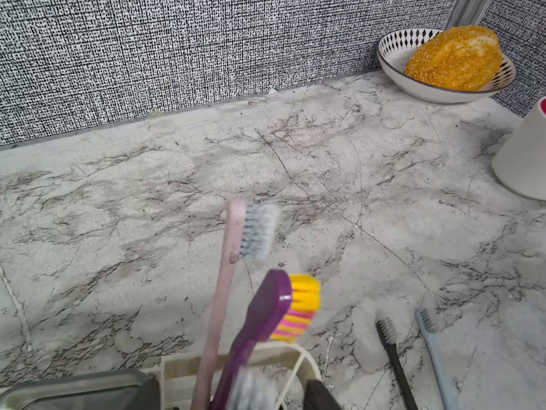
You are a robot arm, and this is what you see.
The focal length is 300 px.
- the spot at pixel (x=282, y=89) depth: 54.4 cm.
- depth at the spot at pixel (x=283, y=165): 39.2 cm.
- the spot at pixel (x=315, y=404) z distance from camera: 8.0 cm.
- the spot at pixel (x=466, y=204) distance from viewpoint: 38.7 cm.
